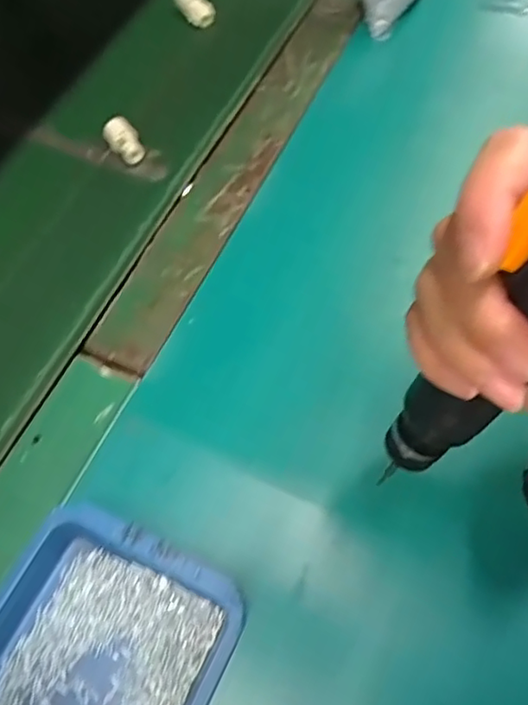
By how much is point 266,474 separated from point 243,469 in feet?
0.05

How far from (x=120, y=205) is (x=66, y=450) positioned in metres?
0.21

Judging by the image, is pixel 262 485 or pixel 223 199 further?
pixel 223 199

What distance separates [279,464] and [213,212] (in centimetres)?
19.3

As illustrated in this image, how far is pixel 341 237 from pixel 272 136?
0.338ft

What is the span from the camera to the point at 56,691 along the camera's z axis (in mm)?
305

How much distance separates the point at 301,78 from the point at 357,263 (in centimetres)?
18.1

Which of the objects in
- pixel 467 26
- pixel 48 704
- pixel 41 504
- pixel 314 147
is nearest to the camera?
pixel 48 704

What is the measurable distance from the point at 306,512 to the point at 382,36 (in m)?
0.43

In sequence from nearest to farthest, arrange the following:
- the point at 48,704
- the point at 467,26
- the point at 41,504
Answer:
the point at 48,704, the point at 41,504, the point at 467,26

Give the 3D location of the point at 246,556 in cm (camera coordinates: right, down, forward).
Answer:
(-1.0, 12.1, 35.7)

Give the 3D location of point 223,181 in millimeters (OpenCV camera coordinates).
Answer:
(-32, -133, 467)

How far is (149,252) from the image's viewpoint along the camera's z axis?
44.1 cm

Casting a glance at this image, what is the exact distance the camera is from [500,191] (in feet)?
0.54

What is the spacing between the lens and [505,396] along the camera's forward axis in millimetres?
192

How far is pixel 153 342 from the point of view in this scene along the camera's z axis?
0.40 m

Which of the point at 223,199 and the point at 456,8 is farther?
the point at 456,8

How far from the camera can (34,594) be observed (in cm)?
32.6

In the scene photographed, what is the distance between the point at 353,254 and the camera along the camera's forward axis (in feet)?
1.52

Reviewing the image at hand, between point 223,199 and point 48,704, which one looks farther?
point 223,199

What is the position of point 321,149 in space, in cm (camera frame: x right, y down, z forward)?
(4.7, -16.4, 48.7)

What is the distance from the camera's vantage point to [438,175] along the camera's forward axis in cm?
48.7

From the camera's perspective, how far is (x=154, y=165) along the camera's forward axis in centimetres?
48.3
